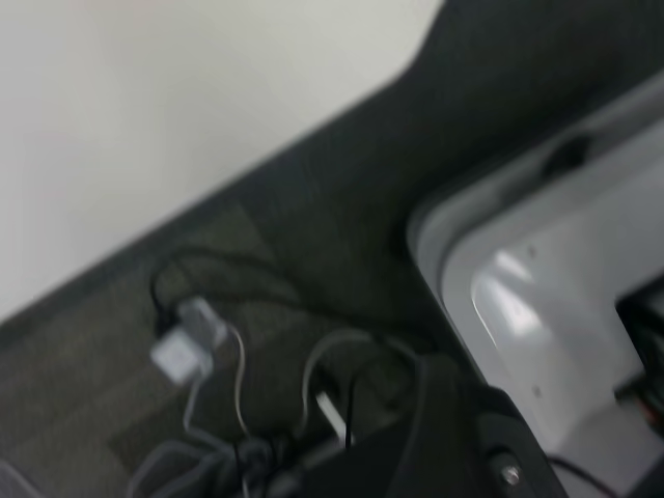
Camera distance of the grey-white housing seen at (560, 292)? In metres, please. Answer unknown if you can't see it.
around 0.793 m
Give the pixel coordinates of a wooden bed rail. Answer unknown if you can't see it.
unknown
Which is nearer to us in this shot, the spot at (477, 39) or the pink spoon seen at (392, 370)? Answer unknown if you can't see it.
unknown
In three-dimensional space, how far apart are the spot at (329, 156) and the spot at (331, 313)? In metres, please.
around 0.370 m
